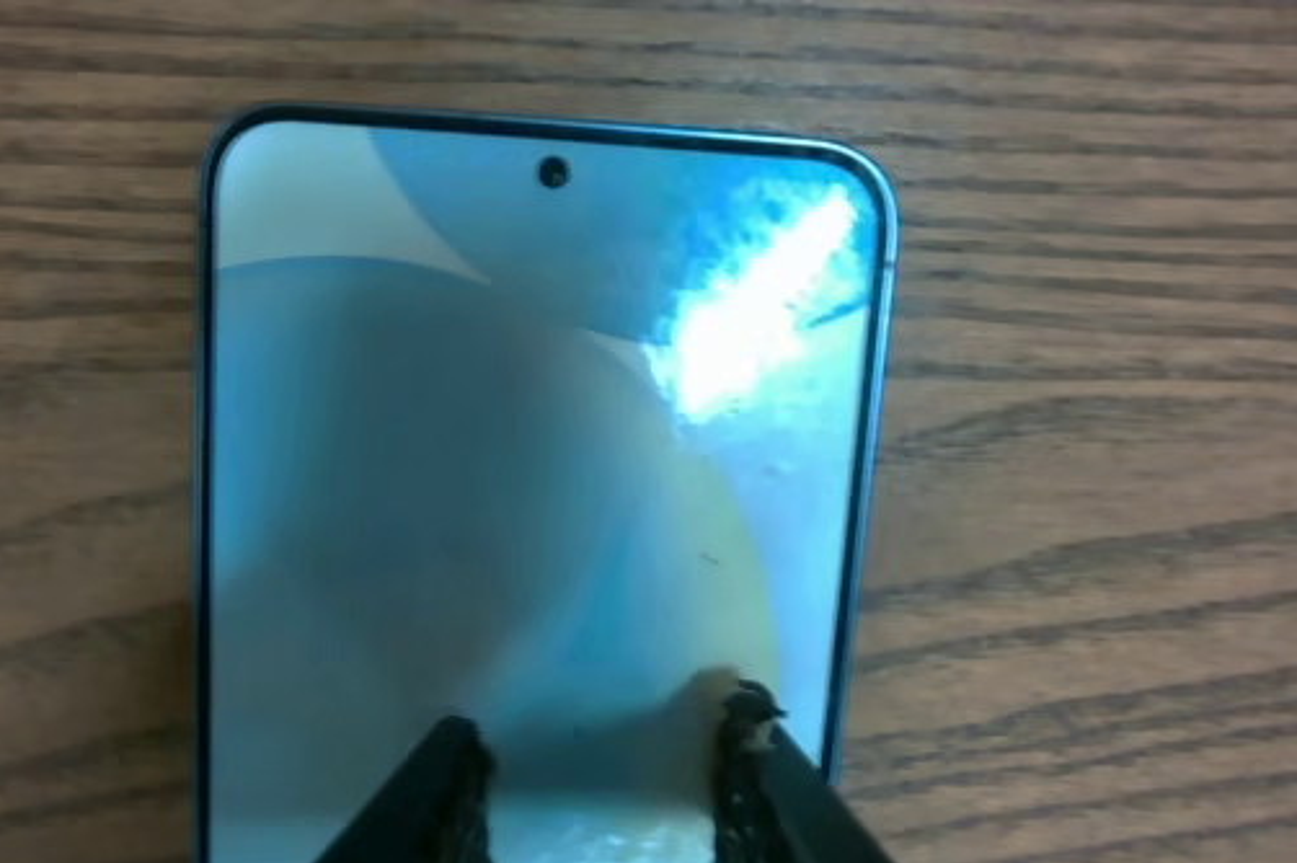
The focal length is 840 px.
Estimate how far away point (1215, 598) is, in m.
0.107
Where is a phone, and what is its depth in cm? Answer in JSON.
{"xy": [549, 311], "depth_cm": 9.1}
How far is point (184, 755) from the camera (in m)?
0.104
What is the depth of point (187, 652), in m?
0.102
